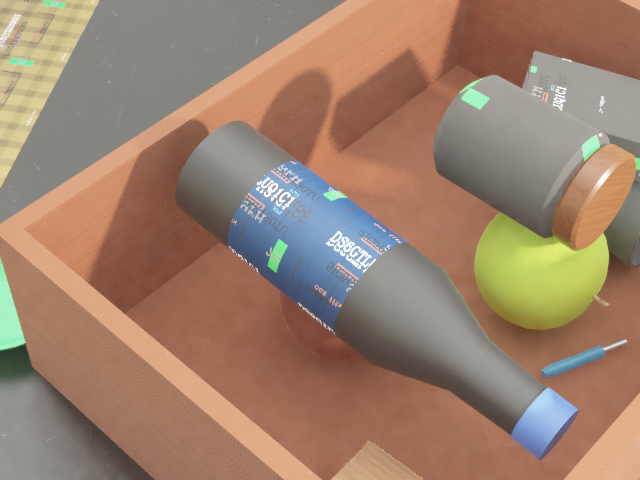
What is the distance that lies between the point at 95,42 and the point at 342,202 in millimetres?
359

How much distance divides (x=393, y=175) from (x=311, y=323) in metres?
0.180

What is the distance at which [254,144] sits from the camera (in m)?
0.574

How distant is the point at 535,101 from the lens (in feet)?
1.931

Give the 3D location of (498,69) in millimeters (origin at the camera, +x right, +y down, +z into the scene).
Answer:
(130, -124, 799)

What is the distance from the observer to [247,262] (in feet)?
1.879

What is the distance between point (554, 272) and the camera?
60.8cm

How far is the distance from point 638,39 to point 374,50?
168 millimetres

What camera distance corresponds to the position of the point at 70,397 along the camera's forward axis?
61.9 cm

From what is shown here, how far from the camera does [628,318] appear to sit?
0.672 metres

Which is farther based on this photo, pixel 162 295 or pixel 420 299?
pixel 162 295

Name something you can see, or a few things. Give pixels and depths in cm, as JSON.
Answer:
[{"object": "jar", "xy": [533, 162], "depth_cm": 56.7}, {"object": "bottle", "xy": [360, 280], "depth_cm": 53.0}]

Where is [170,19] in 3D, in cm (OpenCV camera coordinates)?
(-11.7, -17.3, 85.8)

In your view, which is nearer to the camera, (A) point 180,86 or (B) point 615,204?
(B) point 615,204

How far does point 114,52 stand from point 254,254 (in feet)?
1.087

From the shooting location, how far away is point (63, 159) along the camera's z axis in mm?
752

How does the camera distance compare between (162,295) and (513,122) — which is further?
(162,295)

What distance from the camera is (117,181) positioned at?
58.7cm
